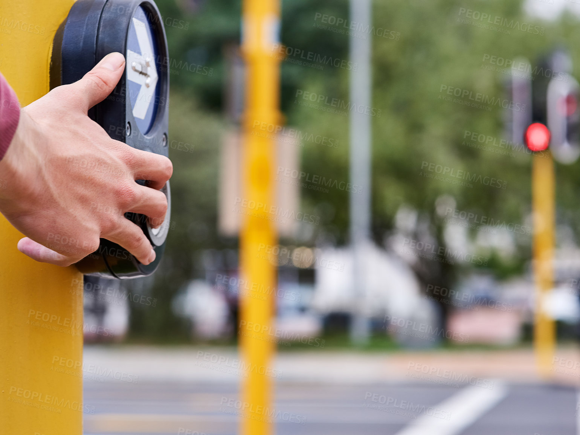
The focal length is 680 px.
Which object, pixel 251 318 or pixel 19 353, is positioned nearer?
pixel 19 353

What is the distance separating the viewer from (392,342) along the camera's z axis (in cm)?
1785

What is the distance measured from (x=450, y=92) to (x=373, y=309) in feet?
29.9

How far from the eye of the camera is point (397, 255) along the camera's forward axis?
19.2 metres

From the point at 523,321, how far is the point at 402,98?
345 inches

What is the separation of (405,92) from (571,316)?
9683mm

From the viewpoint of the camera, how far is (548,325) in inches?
469

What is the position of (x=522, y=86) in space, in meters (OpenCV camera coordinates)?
(3.31, -1.85, 9.69)

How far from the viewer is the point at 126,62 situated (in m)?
0.98

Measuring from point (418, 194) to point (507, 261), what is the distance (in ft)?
46.6

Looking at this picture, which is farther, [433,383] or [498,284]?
[498,284]

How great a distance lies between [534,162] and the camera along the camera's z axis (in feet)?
40.1

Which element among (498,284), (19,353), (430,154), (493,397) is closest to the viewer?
(19,353)

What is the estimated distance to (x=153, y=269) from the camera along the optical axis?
3.64 feet

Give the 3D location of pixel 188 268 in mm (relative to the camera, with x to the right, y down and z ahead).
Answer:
(-2463, 1238, 16474)

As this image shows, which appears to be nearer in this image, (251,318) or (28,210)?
(28,210)

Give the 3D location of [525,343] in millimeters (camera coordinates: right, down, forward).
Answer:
(6339, 3391, 18399)

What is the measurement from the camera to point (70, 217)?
0.85 metres

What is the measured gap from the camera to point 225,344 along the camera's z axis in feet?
54.9

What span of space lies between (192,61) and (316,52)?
385cm

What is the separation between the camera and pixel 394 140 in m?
17.3

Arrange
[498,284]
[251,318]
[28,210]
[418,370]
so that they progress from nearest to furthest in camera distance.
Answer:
[28,210] → [251,318] → [418,370] → [498,284]

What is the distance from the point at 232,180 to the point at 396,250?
630 inches
